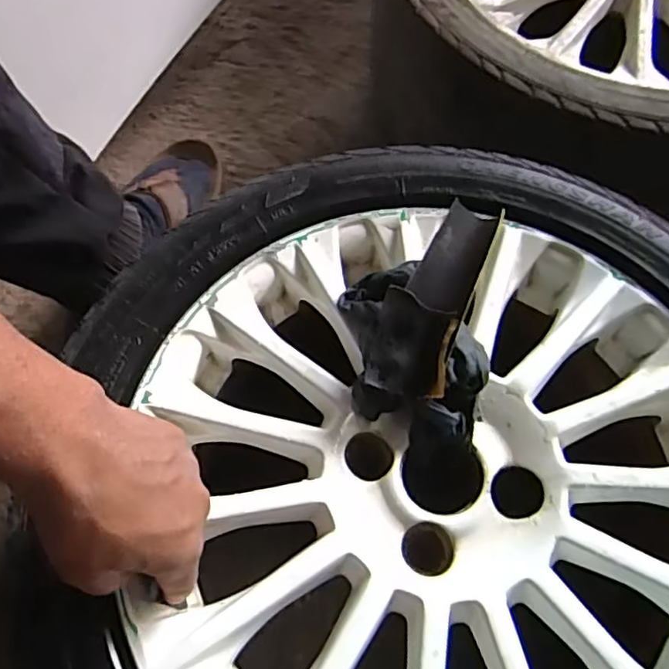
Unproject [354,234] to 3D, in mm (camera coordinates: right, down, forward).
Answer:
(16, -83, 498)

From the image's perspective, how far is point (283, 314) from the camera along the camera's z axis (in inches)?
19.89

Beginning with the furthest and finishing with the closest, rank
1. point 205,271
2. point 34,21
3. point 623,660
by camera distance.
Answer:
point 34,21 > point 205,271 > point 623,660

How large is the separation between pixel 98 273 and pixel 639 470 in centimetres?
46.4

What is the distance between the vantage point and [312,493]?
393 millimetres

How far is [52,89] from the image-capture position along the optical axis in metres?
0.613

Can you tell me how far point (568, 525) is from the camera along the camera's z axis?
38.7 centimetres

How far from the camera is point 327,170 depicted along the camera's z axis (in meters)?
0.507

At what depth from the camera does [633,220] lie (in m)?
0.482

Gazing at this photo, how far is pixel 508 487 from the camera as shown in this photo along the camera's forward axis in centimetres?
40.7

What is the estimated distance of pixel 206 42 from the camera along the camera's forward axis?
2.850ft

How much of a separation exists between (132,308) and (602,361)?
37.3cm

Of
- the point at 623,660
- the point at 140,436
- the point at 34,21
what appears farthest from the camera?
the point at 34,21

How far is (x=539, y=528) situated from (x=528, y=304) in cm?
19.7

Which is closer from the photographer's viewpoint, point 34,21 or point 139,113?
point 34,21

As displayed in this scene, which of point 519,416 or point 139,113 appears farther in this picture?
point 139,113

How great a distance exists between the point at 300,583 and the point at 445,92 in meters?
0.519

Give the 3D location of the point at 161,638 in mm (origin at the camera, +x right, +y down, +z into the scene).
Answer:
(-103, 182, 358)

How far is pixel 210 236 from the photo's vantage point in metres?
0.474

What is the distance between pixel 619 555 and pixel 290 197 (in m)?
0.351

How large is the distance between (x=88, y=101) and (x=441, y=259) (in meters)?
0.457

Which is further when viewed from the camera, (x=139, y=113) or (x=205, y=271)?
(x=139, y=113)

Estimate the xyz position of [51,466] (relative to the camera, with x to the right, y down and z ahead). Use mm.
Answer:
(-118, 55, 250)
